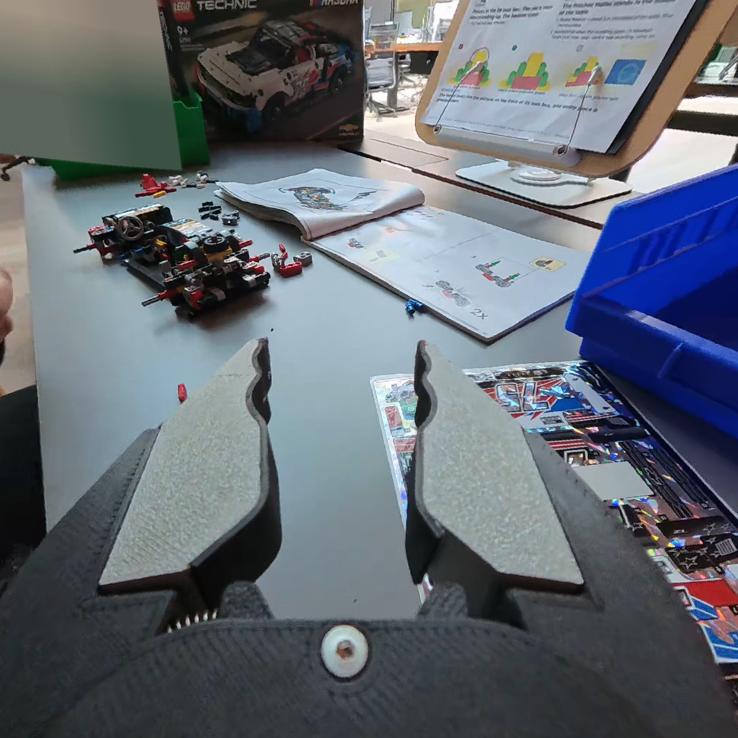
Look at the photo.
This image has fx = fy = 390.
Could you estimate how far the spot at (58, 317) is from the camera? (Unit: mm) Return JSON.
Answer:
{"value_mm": 335}
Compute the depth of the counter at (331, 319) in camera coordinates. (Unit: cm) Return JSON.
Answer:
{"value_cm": 33.6}
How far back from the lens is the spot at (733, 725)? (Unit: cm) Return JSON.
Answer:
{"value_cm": 4.9}
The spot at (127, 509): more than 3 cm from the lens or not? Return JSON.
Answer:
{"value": true}
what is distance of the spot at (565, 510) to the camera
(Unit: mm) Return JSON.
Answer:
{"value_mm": 75}
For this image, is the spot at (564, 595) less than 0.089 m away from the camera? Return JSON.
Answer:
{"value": true}
